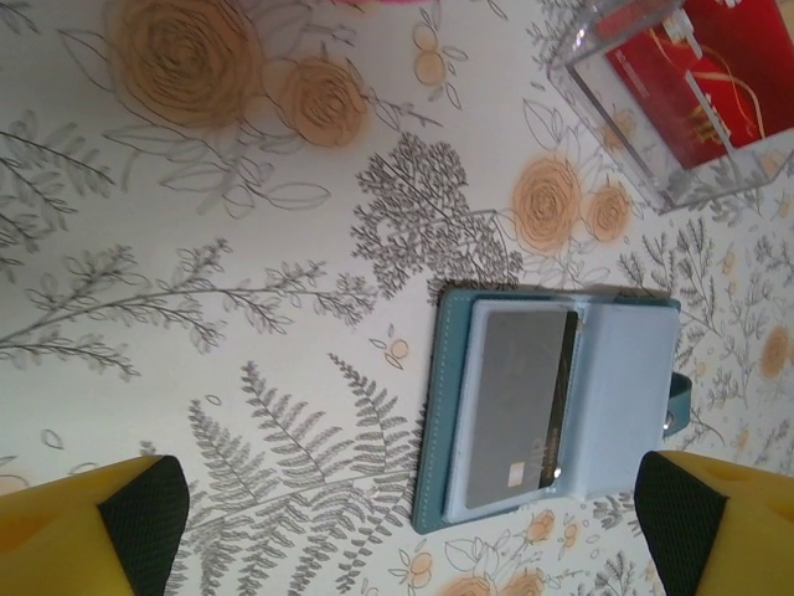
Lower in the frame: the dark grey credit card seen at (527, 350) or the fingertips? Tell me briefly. The fingertips are lower in the frame.
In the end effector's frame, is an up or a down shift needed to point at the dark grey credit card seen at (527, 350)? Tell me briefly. Move down.
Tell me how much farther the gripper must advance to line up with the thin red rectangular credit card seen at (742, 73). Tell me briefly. Looks like 14.8 centimetres.
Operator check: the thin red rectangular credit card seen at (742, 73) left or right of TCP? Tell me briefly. Going by the photo, right.
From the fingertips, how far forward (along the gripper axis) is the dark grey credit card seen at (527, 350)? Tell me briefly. About 10.6 centimetres along the axis.
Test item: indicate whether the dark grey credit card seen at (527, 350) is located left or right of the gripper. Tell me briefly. I'm going with right.
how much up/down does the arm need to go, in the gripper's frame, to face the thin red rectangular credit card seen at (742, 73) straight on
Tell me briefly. A correction of 6.9 centimetres up.
